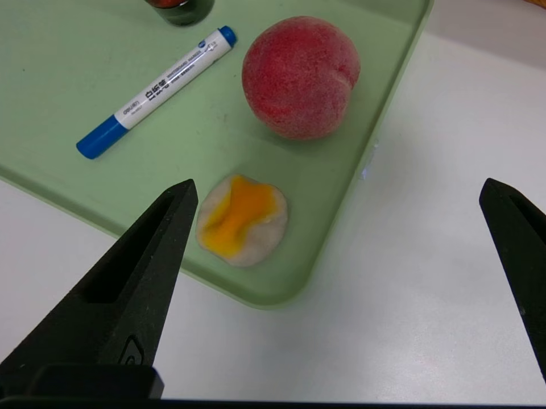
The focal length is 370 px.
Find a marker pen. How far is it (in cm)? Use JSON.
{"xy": [218, 43], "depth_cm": 26.6}
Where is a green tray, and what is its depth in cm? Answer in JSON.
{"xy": [48, 61], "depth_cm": 30.2}
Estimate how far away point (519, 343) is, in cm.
23.7
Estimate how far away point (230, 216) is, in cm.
22.2
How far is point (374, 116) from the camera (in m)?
0.261
